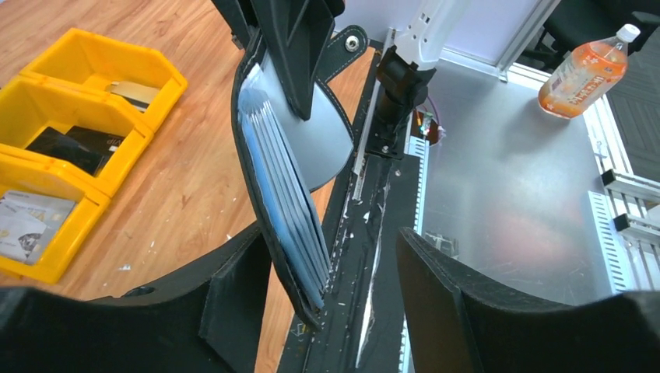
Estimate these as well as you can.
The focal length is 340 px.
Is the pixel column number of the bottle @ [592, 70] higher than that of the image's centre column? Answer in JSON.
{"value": "yes"}
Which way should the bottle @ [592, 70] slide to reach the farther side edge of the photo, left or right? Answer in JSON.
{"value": "left"}
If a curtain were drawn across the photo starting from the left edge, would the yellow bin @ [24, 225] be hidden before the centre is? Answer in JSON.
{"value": "yes"}
